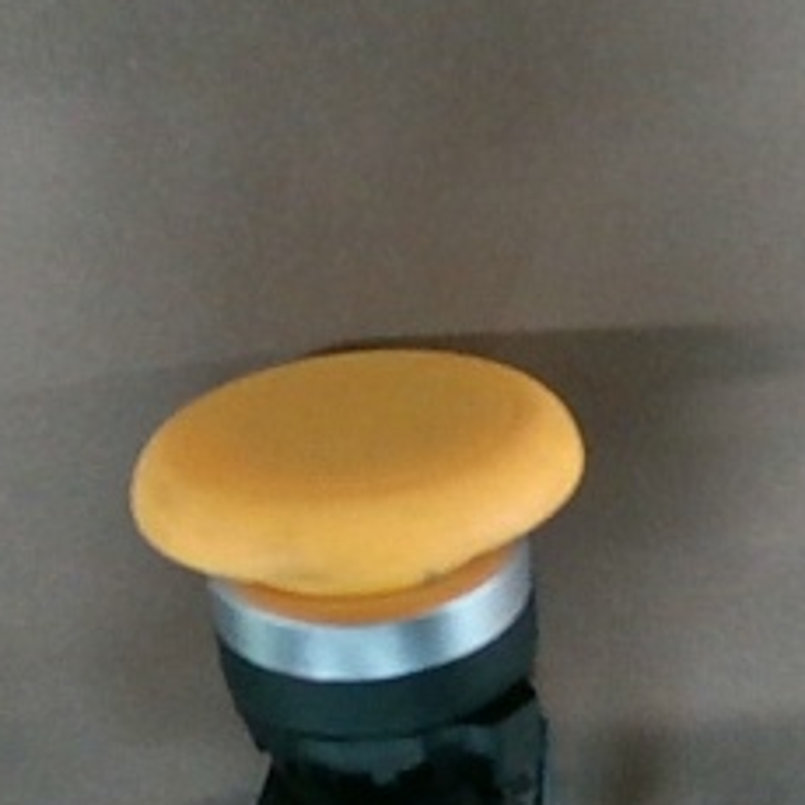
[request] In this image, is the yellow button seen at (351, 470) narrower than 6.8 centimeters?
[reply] Yes
